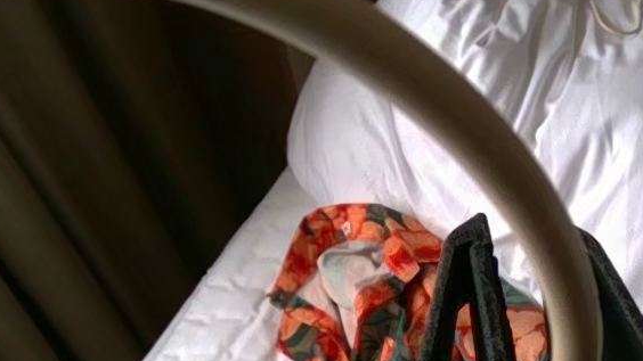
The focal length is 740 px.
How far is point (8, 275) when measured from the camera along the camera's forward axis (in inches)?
61.60

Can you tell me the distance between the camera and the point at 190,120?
1.939 m

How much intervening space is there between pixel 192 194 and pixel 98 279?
0.337 meters

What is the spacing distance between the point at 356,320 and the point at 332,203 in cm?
31.0

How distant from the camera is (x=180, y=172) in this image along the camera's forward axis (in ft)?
6.229

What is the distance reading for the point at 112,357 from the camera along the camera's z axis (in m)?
1.665

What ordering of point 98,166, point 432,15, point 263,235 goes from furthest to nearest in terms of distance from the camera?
point 98,166
point 263,235
point 432,15

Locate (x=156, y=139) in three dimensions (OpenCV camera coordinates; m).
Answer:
(-0.376, -0.091, 1.859)

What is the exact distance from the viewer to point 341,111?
3.606 feet

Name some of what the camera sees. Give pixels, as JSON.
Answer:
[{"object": "hanger", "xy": [377, 47]}]

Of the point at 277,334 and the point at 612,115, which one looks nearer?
the point at 612,115

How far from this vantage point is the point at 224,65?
2.035 m

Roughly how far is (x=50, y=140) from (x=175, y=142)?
0.995ft

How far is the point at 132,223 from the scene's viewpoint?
70.71 inches

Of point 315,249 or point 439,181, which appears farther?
point 315,249

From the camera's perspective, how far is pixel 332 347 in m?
0.903

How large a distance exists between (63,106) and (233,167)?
479 mm

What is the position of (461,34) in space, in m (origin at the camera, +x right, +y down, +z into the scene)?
(0.156, -0.162, 0.823)
